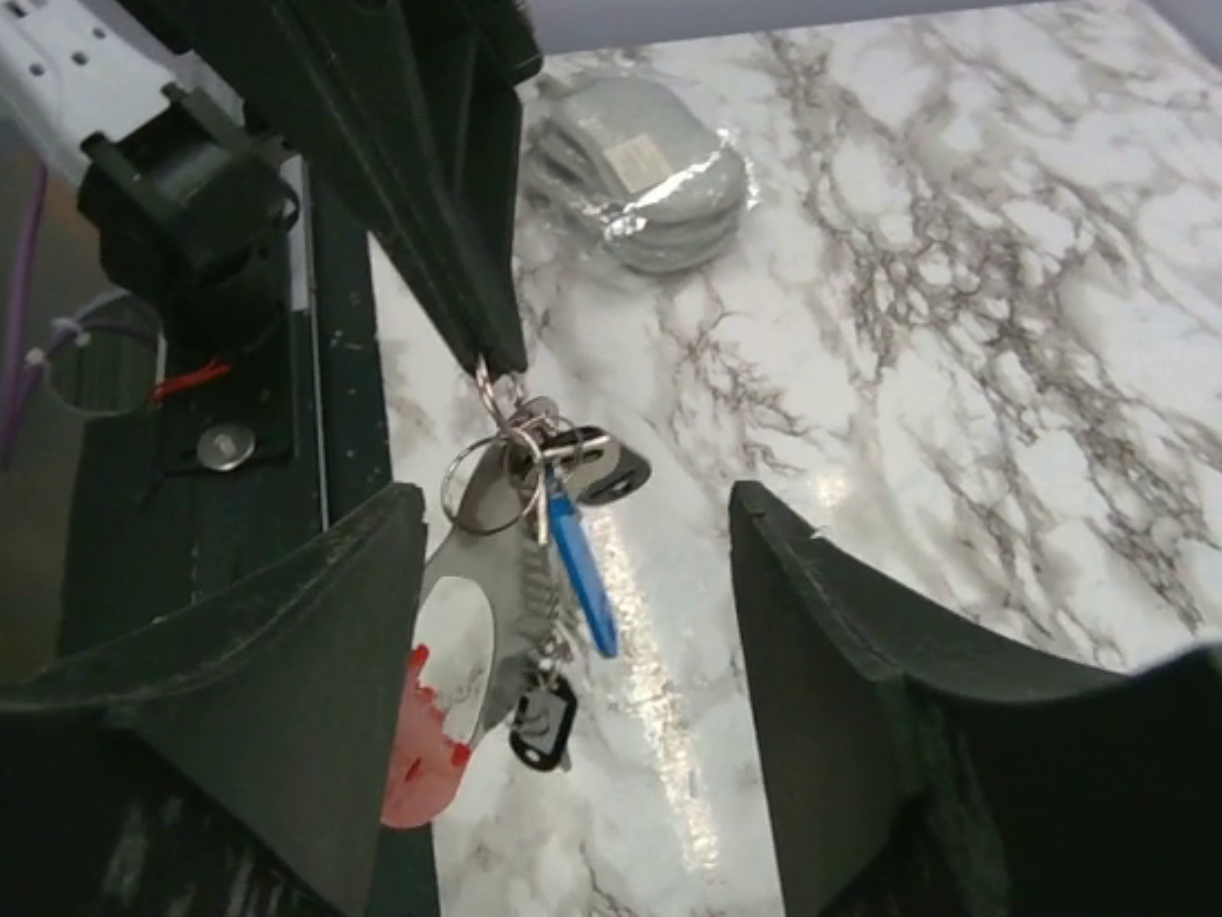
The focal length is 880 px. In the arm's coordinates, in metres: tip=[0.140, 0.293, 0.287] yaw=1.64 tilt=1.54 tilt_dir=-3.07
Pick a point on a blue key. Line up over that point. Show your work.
Blue key: at (566, 528)
Going straight down, the gripper lands at: (568, 841)
Error right in the picture ≈ -0.002 m
Error up in the picture ≈ 0.017 m
Picture right, in the arm's axes = (cos(yaw), sin(yaw)) = (cos(1.64), sin(1.64)) = (-0.069, 0.998)
Picture up, in the arm's axes = (-sin(yaw), cos(yaw)) = (-0.998, -0.069)
Move = error right × picture right + error up × picture up = -0.002 × (-0.069, 0.998) + 0.017 × (-0.998, -0.069) = (-0.017, -0.003) m
Target = tip + move = (0.140, 0.293) + (-0.017, -0.003) = (0.123, 0.290) m
Length of the move = √((-0.017)² + (-0.003)²) = 0.017 m
Lined up before moving (within 0.02 m)? 0.017 < 0.02, so yes
